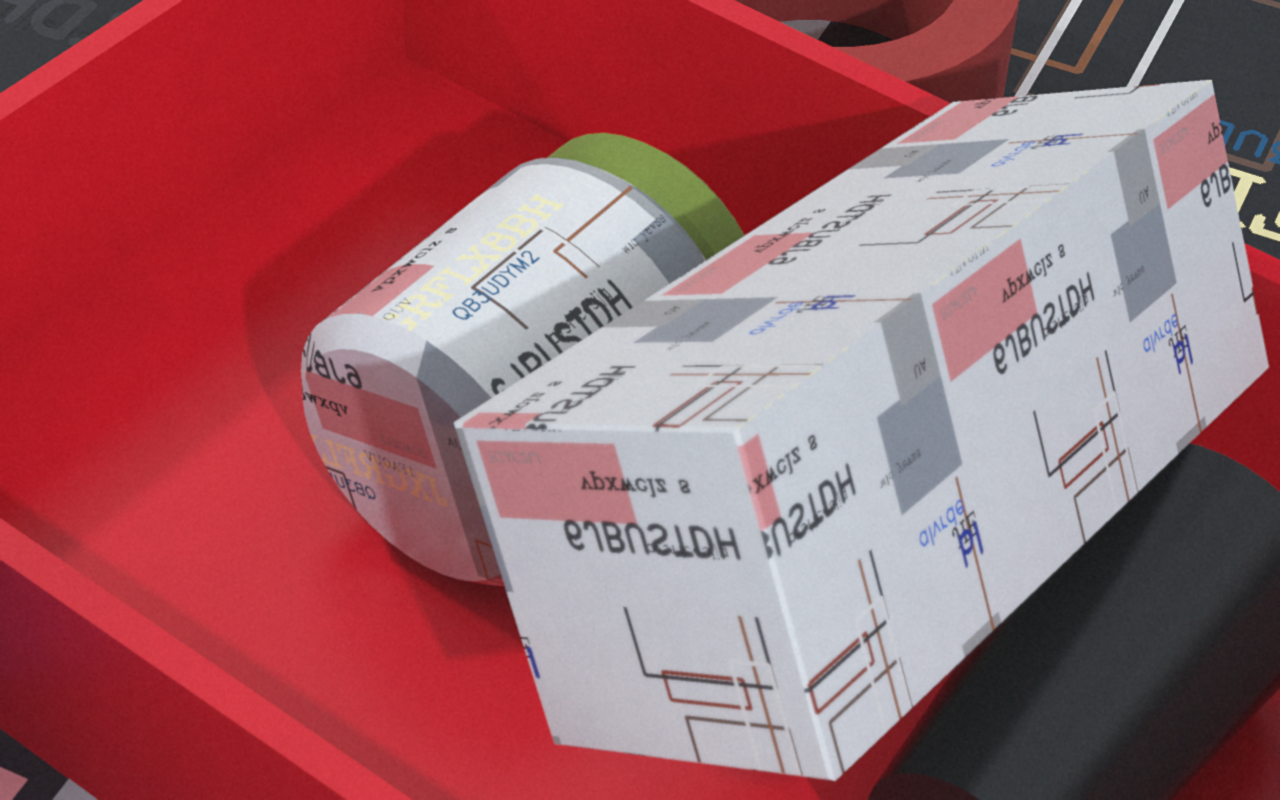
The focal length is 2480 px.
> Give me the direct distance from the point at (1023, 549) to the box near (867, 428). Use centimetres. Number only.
6.2
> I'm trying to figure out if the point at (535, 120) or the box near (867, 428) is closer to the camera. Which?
box near (867, 428)
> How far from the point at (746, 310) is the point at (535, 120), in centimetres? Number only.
25.4
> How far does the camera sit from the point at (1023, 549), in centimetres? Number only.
51.6
